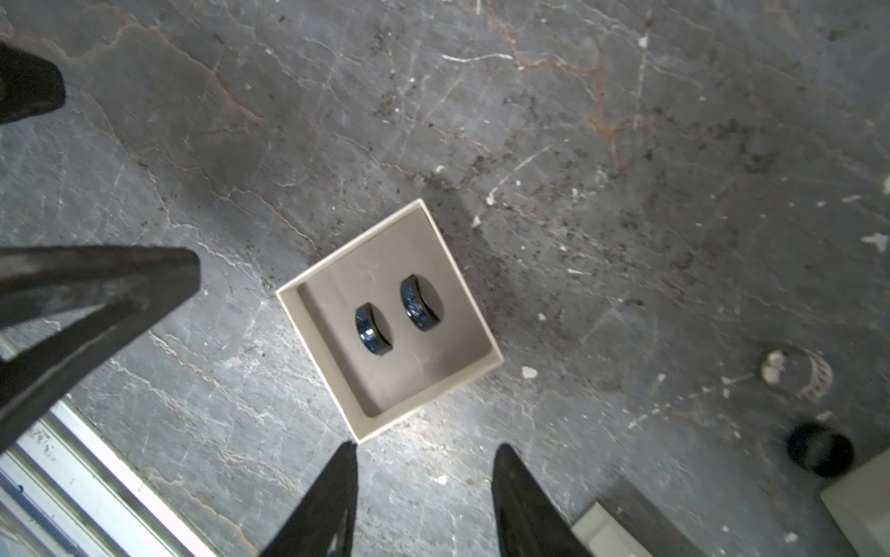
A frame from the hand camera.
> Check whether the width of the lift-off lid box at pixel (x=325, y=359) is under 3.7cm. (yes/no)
No.
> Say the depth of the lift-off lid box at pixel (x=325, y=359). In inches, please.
Roughly 6in.
